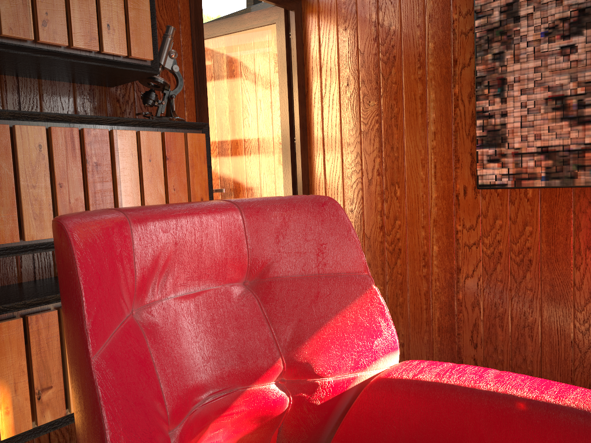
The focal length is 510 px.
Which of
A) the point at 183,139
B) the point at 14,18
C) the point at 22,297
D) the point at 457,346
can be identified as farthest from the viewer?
the point at 457,346

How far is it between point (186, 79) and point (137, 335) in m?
1.63

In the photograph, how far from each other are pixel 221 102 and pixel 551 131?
1.79 metres

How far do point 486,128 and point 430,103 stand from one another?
0.31 meters

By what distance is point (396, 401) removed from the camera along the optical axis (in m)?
0.88

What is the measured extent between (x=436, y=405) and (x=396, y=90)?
1830mm

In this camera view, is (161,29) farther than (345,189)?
No

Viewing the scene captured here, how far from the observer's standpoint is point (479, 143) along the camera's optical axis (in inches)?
83.4

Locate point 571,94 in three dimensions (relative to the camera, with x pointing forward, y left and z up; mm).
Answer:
(1883, -1014, 466)

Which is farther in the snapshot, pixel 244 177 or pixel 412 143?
pixel 244 177

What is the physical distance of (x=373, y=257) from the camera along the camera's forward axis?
2.57 meters

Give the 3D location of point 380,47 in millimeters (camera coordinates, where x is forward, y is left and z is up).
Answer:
(2432, -404, 827)

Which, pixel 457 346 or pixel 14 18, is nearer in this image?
pixel 14 18

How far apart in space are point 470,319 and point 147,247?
182cm

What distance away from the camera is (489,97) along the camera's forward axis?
2.07 m

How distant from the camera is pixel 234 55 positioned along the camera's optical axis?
2909mm

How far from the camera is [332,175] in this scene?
268 cm

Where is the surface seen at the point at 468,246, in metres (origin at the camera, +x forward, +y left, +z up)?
(2.25, -0.76, -0.11)

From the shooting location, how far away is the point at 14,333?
4.46 feet

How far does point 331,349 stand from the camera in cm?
94

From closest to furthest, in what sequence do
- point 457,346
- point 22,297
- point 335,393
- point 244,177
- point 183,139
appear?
point 335,393 → point 22,297 → point 183,139 → point 457,346 → point 244,177

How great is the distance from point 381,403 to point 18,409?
1.03 metres

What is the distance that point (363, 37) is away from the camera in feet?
8.15
